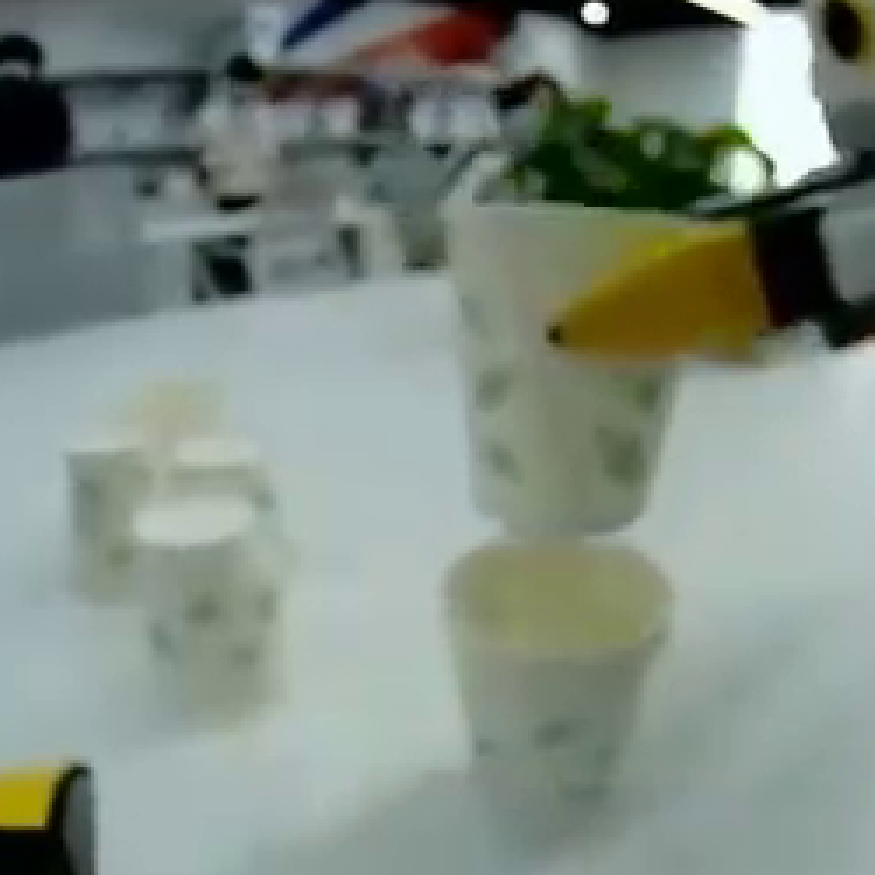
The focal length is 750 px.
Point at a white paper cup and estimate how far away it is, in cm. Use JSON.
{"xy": [561, 624], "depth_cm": 24.1}
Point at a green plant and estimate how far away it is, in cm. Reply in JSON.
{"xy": [593, 159], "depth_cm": 76.0}
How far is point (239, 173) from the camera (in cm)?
390.2
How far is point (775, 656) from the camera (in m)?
0.330
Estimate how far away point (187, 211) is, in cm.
452.8
